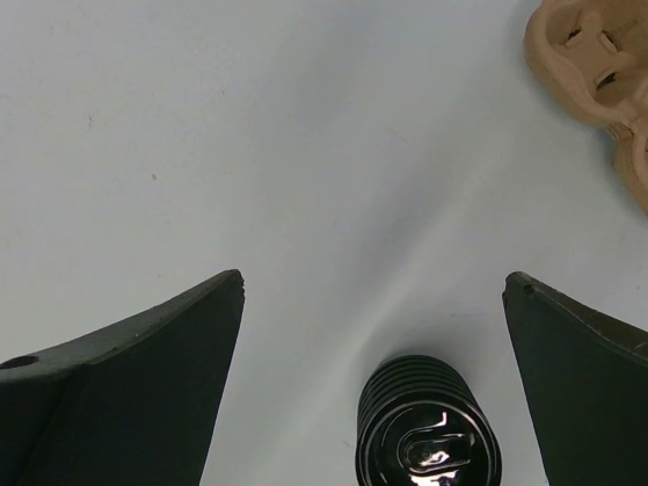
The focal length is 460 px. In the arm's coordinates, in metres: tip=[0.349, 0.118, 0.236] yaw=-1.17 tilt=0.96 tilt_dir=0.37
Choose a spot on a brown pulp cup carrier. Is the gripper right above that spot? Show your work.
Brown pulp cup carrier: at (611, 40)
Going straight down, the gripper lands at: (366, 269)
Offset right in the image ≈ 0.194 m
Offset up in the image ≈ 0.178 m
Image right, in the arm's axes = (cos(yaw), sin(yaw)) = (cos(-1.17), sin(-1.17)) = (0.390, -0.921)
Image up, in the arm's axes = (-sin(yaw), cos(yaw)) = (0.921, 0.390)
Move = offset right × image right + offset up × image up = 0.194 × (0.390, -0.921) + 0.178 × (0.921, 0.390) = (0.240, -0.109) m
Target = tip + move = (0.349, 0.118) + (0.240, -0.109) = (0.589, 0.009) m
Distance to move = √(0.240² + (-0.109)²) = 0.264 m
Lined up (within 0.02 m)? 0.264 ≥ 0.02, so no
